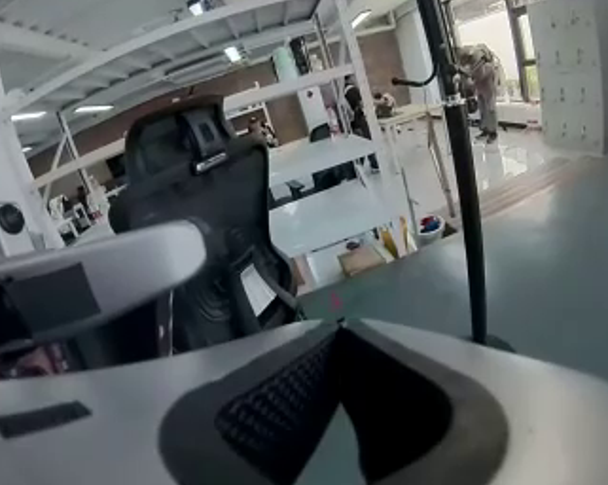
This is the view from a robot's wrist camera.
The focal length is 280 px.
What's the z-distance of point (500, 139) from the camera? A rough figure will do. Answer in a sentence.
I'd say 3.4 metres.
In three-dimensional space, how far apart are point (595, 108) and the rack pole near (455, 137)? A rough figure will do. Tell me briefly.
About 3.2 metres.
